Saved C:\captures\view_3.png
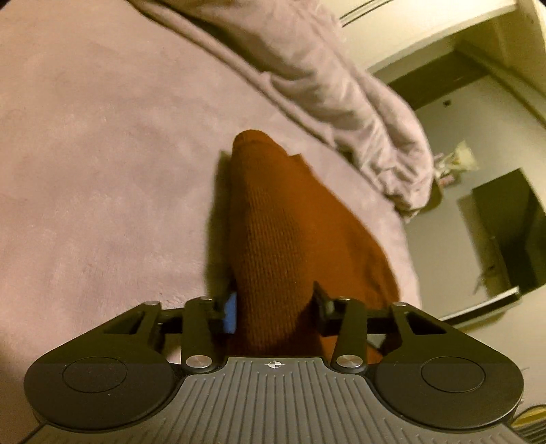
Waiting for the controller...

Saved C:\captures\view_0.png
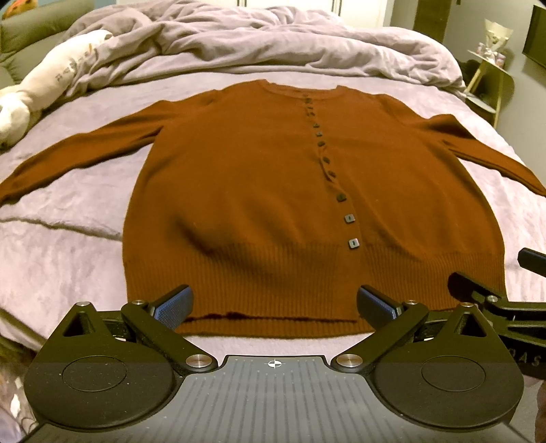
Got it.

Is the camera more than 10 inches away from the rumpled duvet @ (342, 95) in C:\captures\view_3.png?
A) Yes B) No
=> A
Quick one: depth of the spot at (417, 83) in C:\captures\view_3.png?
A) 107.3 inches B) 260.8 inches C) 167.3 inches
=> A
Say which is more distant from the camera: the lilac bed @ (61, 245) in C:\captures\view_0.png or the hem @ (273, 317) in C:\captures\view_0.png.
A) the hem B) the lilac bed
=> B
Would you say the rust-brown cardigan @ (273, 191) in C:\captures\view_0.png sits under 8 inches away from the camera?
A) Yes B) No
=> B
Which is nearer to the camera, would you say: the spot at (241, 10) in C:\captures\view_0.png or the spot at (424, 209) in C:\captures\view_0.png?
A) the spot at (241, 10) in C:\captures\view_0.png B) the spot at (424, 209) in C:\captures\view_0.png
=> B
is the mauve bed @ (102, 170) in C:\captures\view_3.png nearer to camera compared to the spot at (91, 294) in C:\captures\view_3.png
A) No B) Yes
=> A
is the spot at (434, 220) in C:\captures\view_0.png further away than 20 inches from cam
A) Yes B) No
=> B
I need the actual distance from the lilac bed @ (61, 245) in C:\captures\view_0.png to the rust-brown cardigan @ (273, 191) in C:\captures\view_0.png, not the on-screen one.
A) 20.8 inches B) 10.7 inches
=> B
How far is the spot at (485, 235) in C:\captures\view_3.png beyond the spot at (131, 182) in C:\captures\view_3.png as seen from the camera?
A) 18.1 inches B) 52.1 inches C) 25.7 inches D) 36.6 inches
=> B
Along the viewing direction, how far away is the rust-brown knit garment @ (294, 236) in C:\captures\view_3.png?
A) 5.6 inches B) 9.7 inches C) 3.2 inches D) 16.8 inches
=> A
